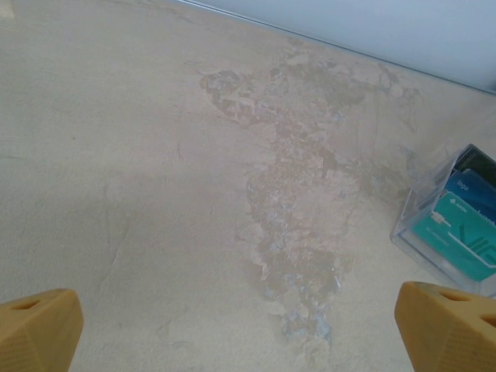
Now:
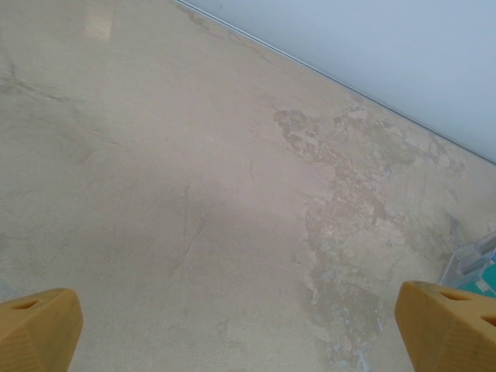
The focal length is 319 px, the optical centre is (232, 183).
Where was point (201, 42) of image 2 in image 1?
[104, 14]
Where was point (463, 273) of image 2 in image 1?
[420, 208]
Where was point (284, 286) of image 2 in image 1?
[229, 269]
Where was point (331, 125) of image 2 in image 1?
[268, 78]
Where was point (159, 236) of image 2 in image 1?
[79, 251]
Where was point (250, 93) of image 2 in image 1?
[169, 62]
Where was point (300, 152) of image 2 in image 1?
[234, 118]
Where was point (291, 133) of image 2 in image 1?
[222, 98]
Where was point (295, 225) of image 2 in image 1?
[236, 200]
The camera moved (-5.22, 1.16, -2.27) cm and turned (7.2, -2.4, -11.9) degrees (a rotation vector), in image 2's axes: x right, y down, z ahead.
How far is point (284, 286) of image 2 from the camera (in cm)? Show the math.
In image 1: (229, 269)
Lens distortion: small
Corrected for the turn = (229, 269) rotated by (-7.2, 2.4, 11.9) degrees = (220, 312)
Parallax in x = 220 - 284 = -64 px
Pixels from centre = 220 - 232 = -12 px
Depth = (focal length · move right - pixels from centre · move ahead) / parallax = (319 · (-5.22) - (-12) · (-2.27)) / (-64) = (-1665.18 - 27.24) / (-64) = -1692.42 / (-64) = 26.4 cm
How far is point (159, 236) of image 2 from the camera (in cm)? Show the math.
In image 1: (79, 251)
Lens distortion: small
Corrected for the turn = (79, 251) rotated by (-7.2, 2.4, 11.9) degrees = (76, 260)
Parallax in x = 76 - 159 = -83 px
Pixels from centre = 76 - 232 = -156 px
Depth = (focal length · move right - pixels from centre · move ahead) / parallax = (319 · (-5.22) - (-156) · (-2.27)) / (-83) = (-1665.18 - 354.12) / (-83) = -2019.3 / (-83) = 24.3 cm
